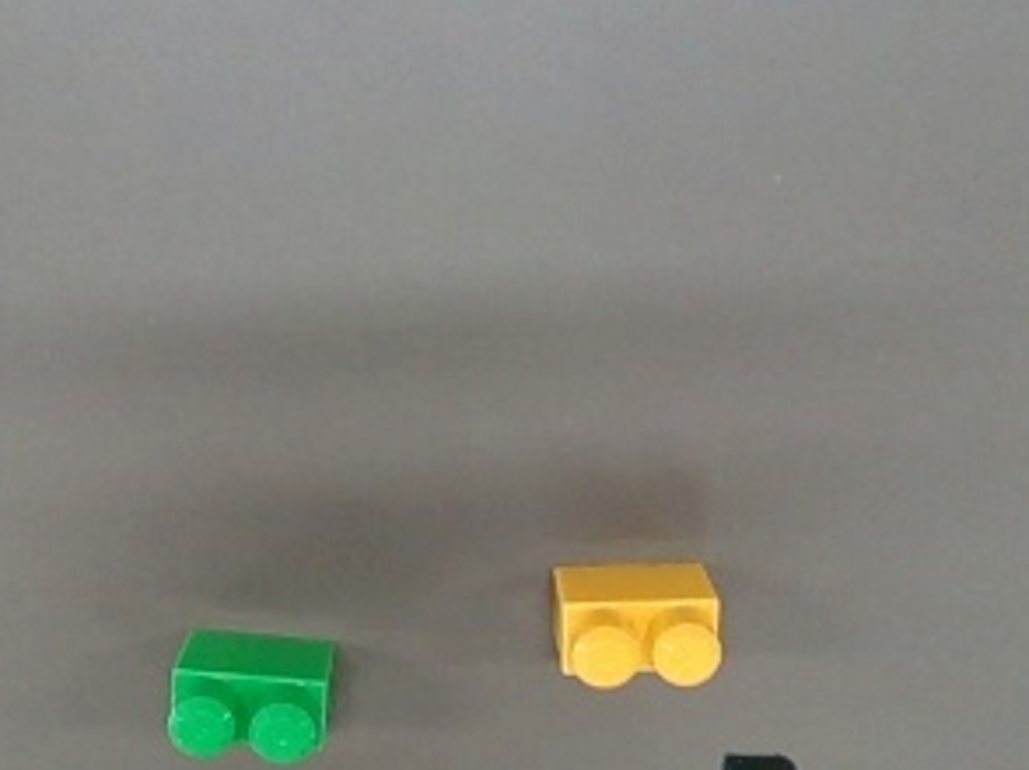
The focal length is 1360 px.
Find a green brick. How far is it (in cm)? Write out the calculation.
Position in the image: (243, 687)
Edge pixels: (171, 690), (328, 704)
Size in pixels = √((328 - 171)² + (704 - 690)²) = 158 px
True size ≈ 6.2 cm
Distance from the camera = focal length × true size / size in pixels = 1360 × 6.2 / 158 = 53.4 cm
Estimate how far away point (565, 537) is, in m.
0.566
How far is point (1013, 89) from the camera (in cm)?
53.0
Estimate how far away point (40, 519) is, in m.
0.567
